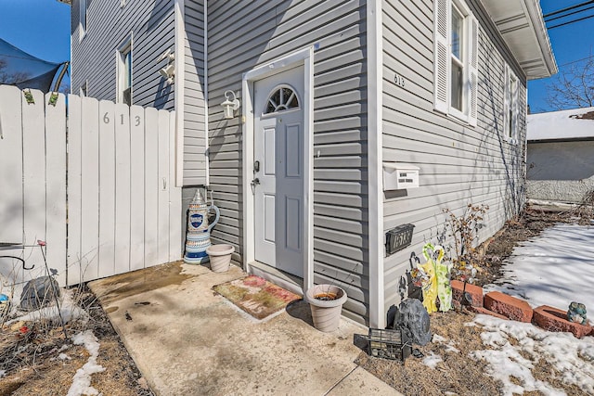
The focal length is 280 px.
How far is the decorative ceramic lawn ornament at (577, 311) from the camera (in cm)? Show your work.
Endpoints: (577, 302), (577, 322)
Actual size ≈ 15.8 cm
Size in the image = 322 − 302 = 20 px
Depth = focal length × actual size / size in the image = 280 × 15.8 / 20 = 221.2 cm
